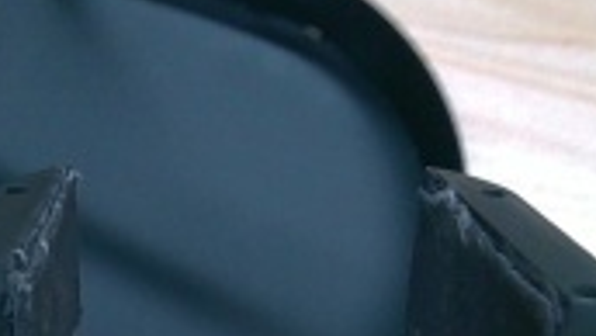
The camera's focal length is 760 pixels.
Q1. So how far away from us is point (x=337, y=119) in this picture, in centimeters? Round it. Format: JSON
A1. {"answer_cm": 24}

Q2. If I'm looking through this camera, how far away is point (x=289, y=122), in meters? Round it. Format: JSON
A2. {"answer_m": 0.24}

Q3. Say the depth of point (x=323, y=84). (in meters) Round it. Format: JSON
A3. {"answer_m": 0.25}

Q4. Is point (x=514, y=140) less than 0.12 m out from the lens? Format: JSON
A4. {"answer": false}

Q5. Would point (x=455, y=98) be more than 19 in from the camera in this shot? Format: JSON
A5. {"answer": false}

